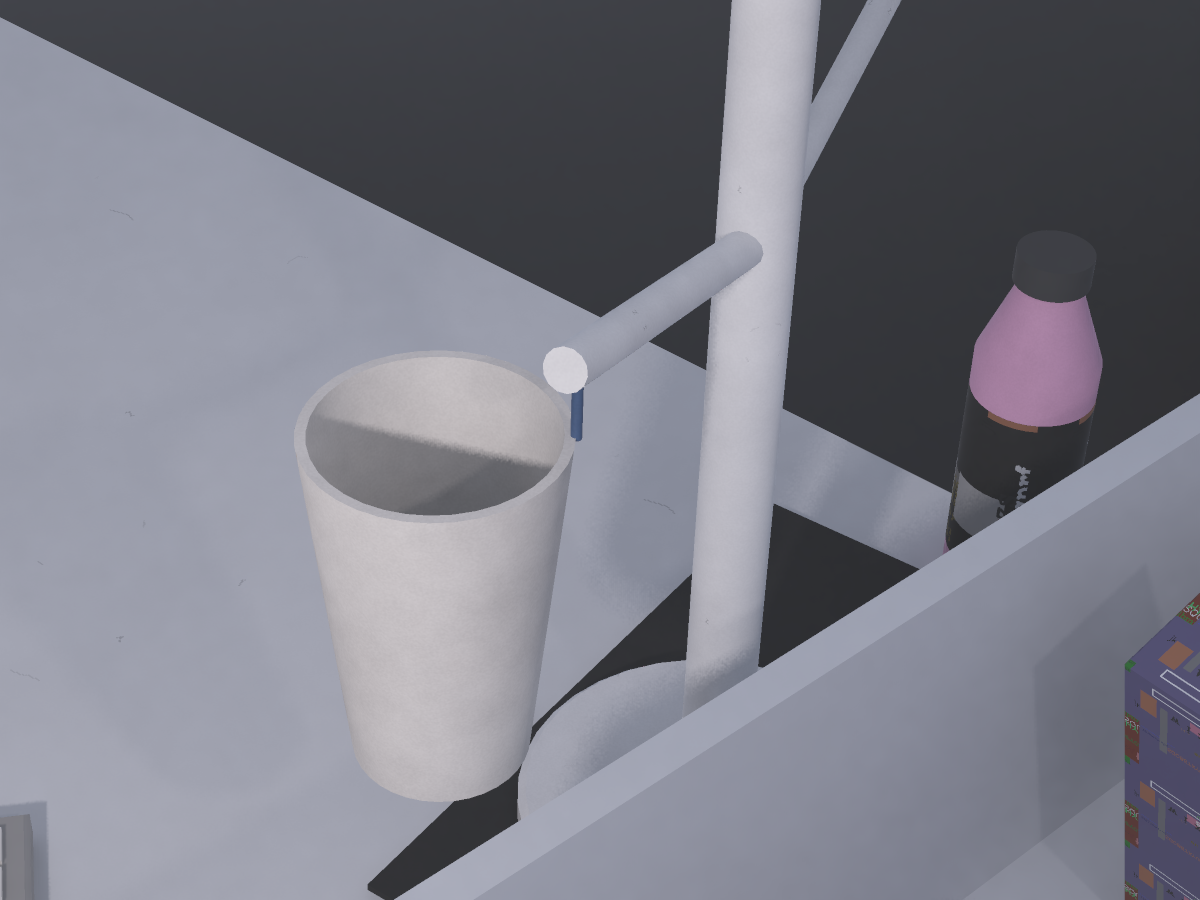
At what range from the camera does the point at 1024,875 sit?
865 mm

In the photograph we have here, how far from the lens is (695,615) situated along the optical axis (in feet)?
2.686

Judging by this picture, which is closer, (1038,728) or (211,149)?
(1038,728)

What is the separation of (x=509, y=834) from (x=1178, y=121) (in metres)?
2.211

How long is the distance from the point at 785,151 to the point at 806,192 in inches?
73.89

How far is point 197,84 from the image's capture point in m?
2.702

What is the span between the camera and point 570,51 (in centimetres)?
278.7

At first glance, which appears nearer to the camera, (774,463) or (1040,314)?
(774,463)

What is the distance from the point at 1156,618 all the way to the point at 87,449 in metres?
0.473

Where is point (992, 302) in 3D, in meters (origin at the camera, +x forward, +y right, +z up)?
(2.405, 0.394, 0.148)

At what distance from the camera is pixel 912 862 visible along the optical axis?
31.87 inches

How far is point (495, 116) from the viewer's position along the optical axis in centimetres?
266.5

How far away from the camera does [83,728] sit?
0.918m

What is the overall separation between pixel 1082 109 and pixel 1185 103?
123mm

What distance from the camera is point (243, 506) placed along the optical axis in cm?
102.5

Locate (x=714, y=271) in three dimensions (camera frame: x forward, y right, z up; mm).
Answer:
(684, 33, 51)

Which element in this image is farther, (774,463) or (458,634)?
(774,463)

